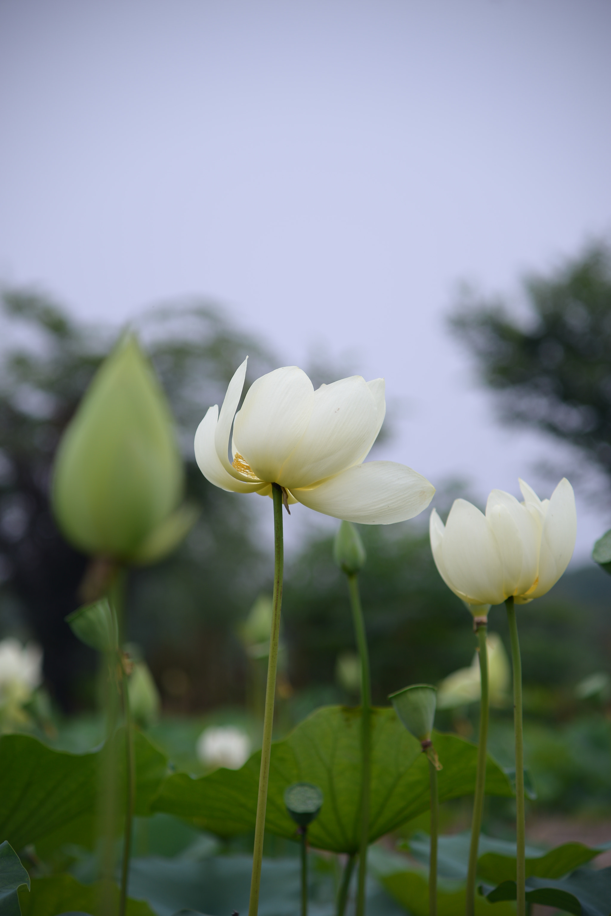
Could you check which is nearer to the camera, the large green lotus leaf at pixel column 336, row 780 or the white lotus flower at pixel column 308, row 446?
The white lotus flower.
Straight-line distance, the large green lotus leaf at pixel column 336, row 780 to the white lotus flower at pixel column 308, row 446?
35.9cm.
